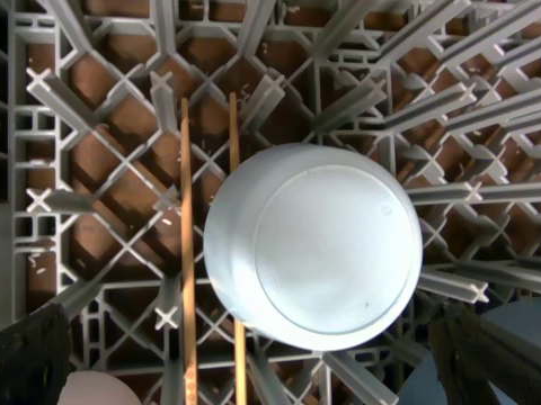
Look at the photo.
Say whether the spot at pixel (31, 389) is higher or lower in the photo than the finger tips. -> In the photo, the spot at pixel (31, 389) appears lower than the finger tips.
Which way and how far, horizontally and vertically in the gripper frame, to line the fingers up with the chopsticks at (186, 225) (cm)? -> Shift 3.6 cm left and 4.0 cm down.
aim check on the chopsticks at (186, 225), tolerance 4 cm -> no
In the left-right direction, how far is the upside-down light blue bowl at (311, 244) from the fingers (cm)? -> Estimate: 3.2 cm right.
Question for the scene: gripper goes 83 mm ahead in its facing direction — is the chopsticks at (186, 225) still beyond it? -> yes
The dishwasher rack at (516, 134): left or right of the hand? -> Right for the dishwasher rack at (516, 134).
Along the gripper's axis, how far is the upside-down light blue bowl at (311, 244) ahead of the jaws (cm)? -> 7.7 cm forward.
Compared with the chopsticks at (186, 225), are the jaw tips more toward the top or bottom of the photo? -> The jaw tips are nearer the bottom of the photo than the chopsticks at (186, 225).
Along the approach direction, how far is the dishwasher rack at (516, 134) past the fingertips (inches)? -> 8.2 in ahead.
